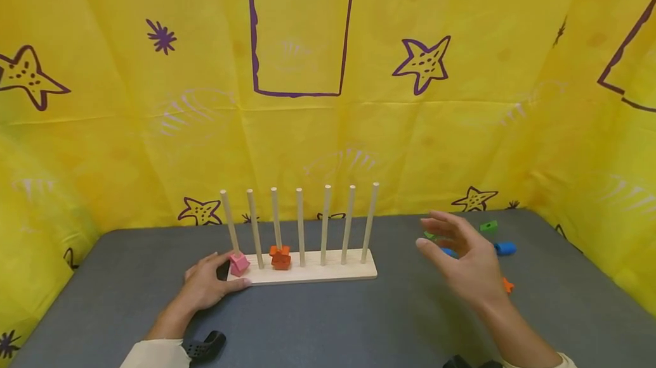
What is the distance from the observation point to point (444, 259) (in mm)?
365

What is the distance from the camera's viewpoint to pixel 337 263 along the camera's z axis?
57.8 centimetres

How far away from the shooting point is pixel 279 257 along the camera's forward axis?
532 millimetres

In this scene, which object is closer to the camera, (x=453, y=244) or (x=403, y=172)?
(x=453, y=244)

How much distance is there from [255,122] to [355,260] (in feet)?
1.144

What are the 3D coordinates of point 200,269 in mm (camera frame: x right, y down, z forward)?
(-214, 160, 489)

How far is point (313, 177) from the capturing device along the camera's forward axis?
598 mm

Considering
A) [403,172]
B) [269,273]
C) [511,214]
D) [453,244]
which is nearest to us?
[453,244]

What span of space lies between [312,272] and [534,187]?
22.25 inches

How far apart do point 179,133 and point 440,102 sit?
1.567 ft

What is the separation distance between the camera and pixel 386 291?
56.0 centimetres

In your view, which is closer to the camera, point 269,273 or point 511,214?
point 269,273

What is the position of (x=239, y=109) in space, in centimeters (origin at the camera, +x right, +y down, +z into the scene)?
(-15.3, -14.4, 49.9)

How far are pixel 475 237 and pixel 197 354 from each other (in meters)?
0.410

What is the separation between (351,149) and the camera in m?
0.591

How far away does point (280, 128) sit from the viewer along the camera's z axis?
52.3cm

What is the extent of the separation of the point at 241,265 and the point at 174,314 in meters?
0.135

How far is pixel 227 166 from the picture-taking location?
578mm

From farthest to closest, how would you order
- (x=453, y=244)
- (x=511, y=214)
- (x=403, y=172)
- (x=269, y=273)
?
(x=511, y=214), (x=403, y=172), (x=269, y=273), (x=453, y=244)

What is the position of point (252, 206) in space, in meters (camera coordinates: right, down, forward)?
(-0.117, 0.039, 0.451)

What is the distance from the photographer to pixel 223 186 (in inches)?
23.90

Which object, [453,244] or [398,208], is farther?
[398,208]

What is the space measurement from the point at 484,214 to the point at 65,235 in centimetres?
93.3
